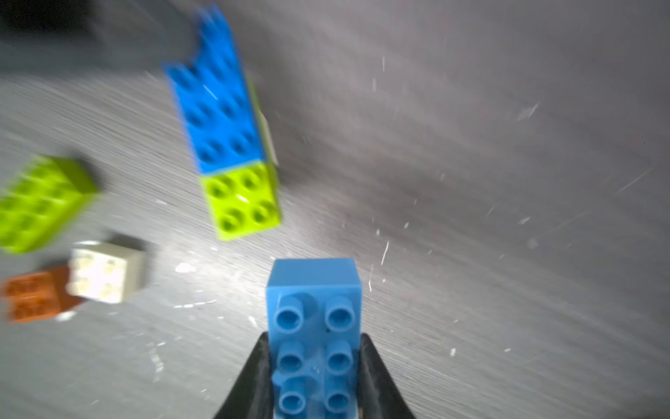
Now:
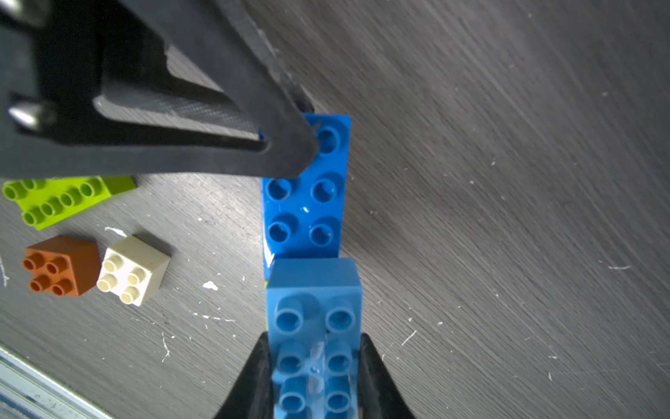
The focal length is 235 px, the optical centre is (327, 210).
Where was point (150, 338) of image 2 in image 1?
[139, 354]
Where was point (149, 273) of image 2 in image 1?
[122, 263]
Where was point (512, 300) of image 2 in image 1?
[458, 176]
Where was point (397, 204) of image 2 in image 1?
[324, 125]
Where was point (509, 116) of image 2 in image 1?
[381, 23]
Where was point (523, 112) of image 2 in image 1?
[389, 17]
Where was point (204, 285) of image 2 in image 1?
[180, 269]
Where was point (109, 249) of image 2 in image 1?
[79, 250]
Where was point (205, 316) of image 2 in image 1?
[188, 306]
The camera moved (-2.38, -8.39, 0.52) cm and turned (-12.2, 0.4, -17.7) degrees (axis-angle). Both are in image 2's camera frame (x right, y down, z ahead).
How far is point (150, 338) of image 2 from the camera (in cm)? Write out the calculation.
Same point in image 1: (139, 354)
Lens distortion: small, but non-square pixels can throw off triangulation
Depth by eye ~ 19.5 cm
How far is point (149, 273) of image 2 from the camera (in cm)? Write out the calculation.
Same point in image 1: (122, 263)
Lens distortion: small
Without the rotation = (122, 263) rotated by (12.2, -0.4, 17.7) degrees = (120, 148)
Parallax in y = 148 - 273 = -125 px
Pixels from centre = 148 - 210 = -62 px
Depth = (focal length * move down - pixels from centre * move ahead) / parallax = (235 * (-8.39) - (-62) * 0.52) / (-125) = (-1971.65 - (-32.24)) / (-125) = -1939.41 / (-125) = 15.5 cm
